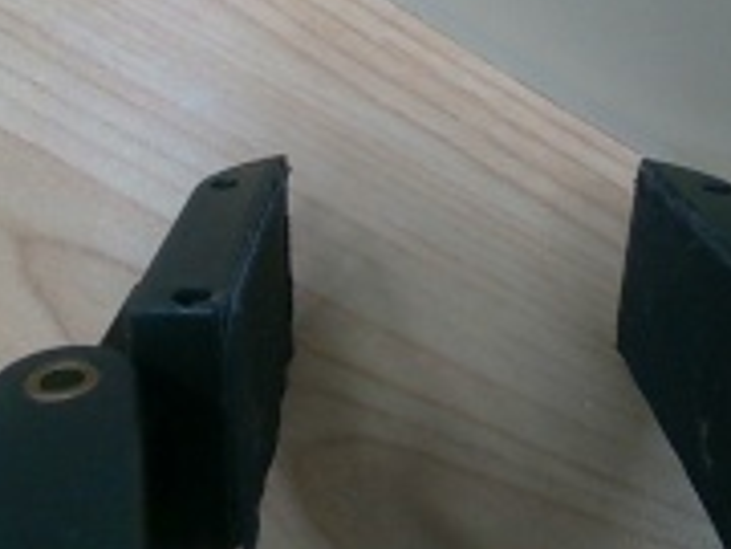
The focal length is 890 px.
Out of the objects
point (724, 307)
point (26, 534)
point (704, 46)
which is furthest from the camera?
point (704, 46)

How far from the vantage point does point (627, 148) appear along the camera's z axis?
0.403 ft

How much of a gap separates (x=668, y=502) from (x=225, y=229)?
60mm

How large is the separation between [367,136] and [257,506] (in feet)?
0.20

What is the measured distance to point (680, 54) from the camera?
105 millimetres

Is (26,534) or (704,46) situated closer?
(26,534)

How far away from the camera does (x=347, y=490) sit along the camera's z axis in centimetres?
10.3

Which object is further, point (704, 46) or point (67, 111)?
point (67, 111)

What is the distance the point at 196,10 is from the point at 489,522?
8.5 cm

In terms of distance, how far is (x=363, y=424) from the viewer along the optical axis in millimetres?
106

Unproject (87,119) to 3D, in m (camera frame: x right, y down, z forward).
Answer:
(-0.039, -0.022, 0.124)

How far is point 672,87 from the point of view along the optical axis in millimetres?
110

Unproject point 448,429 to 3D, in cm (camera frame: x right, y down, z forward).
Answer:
(1.0, 1.8, 10.6)

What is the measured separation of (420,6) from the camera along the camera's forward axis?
13.1 centimetres

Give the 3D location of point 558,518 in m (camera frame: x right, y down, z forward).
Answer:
(0.022, 0.027, 0.101)

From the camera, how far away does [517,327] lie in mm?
111

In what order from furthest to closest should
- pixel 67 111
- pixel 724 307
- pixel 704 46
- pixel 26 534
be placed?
1. pixel 67 111
2. pixel 704 46
3. pixel 724 307
4. pixel 26 534

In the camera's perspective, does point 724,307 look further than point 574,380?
No

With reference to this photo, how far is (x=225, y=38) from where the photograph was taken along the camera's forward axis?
13.1 cm

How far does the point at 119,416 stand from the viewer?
63 millimetres

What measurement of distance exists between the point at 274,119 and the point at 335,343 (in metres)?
0.04

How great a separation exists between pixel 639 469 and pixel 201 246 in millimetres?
58

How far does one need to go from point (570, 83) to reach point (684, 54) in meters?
0.02
